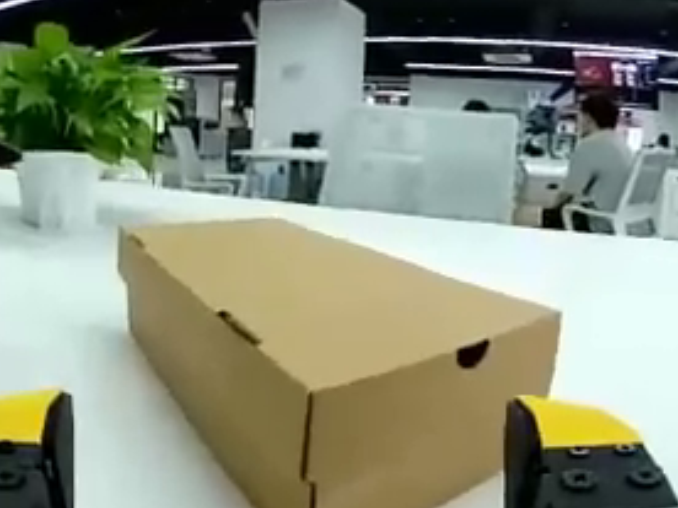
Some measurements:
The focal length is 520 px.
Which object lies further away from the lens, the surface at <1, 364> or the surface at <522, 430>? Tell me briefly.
Probably the surface at <1, 364>.
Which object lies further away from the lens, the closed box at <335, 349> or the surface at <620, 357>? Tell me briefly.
Probably the surface at <620, 357>.
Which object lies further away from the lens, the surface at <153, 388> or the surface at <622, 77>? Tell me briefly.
Probably the surface at <622, 77>.
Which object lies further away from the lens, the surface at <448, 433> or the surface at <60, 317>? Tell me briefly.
Probably the surface at <60, 317>.
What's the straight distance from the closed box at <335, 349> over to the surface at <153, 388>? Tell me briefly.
I get 18.9 centimetres.
